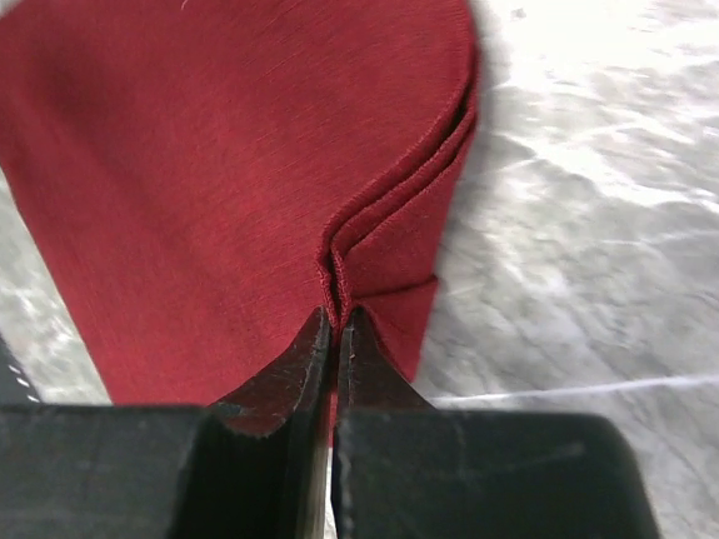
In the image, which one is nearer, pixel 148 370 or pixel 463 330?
pixel 463 330

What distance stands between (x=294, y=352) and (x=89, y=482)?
2.97 inches

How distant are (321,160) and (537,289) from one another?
3.60 inches

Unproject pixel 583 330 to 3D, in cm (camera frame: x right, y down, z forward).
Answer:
(7.5, 2.0, 16.4)

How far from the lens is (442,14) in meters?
0.156

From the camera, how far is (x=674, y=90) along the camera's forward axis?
136 millimetres

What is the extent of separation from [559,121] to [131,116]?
18.5 cm

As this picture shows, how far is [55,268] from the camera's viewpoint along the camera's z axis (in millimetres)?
276

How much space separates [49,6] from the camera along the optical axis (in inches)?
9.14

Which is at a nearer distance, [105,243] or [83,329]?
[105,243]

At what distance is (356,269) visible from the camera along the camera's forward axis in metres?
0.154

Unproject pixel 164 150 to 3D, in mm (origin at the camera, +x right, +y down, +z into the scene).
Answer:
(-89, -54, 221)

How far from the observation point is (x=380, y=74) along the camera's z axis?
0.170 metres

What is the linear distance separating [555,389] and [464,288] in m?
0.047

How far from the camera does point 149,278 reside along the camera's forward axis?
24.7 centimetres

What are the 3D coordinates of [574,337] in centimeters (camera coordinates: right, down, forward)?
(7.2, 2.3, 16.6)

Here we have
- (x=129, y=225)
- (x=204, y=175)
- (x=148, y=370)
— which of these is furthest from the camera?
(x=148, y=370)

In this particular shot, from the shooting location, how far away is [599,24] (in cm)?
14.0

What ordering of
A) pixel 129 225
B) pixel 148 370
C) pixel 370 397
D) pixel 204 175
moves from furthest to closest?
pixel 148 370 → pixel 129 225 → pixel 204 175 → pixel 370 397

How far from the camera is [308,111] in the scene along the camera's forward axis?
18.5 centimetres

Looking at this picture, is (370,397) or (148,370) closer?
(370,397)

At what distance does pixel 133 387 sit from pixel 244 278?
11.2cm

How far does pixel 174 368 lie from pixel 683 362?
0.735ft
